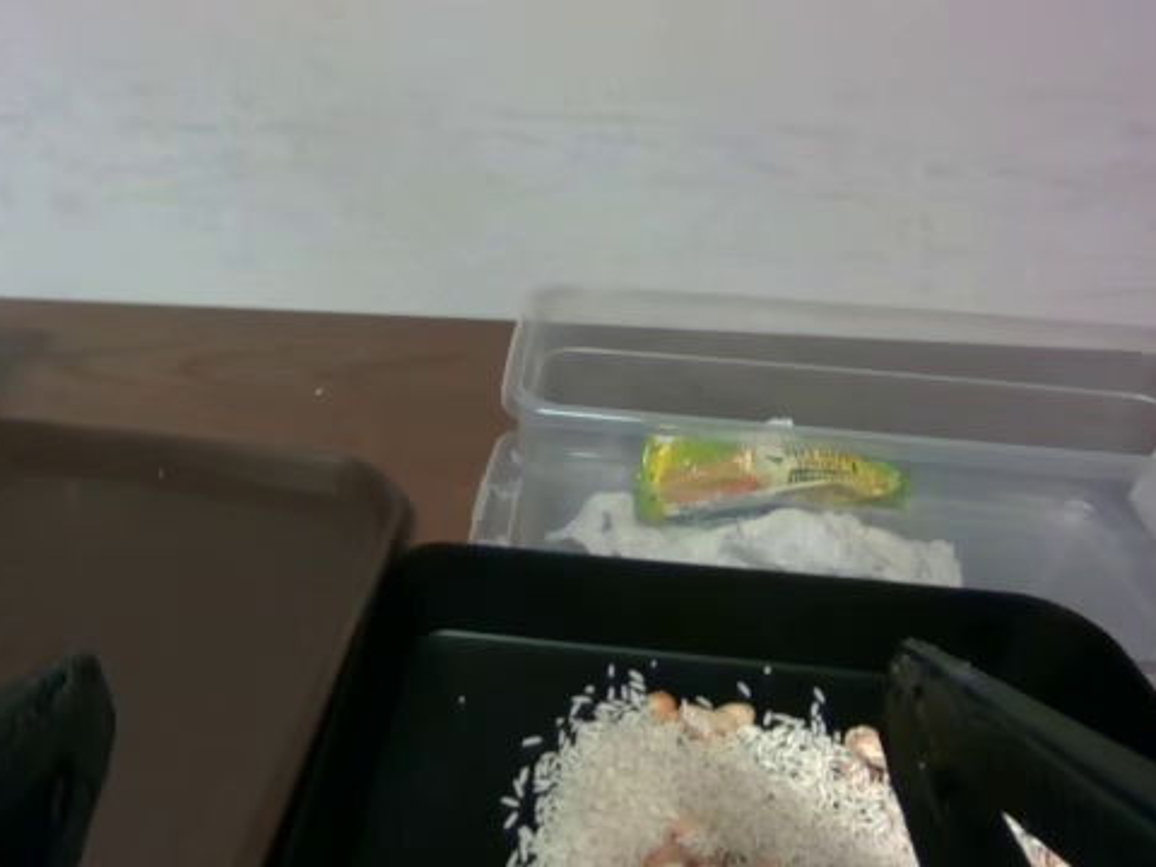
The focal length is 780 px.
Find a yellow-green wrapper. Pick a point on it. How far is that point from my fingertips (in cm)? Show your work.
Where the fingertips would meet: at (477, 716), depth ~ 9.5 cm
Yellow-green wrapper: at (704, 478), depth ~ 37.6 cm
Forward = object depth - fingertip depth = 37.6 - 9.5 = 28.1 cm
Right of the fingertips ~ 10.9 cm
Down from the fingertips ~ -1.2 cm
Straight-line distance = sqrt(forward**2 + right**2 + down**2) = sqrt(28.1**2 + 10.9**2 + (-1.2)**2) = 30.2 cm
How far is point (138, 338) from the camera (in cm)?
57.5
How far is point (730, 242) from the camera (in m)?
0.578
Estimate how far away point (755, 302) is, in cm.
59.7
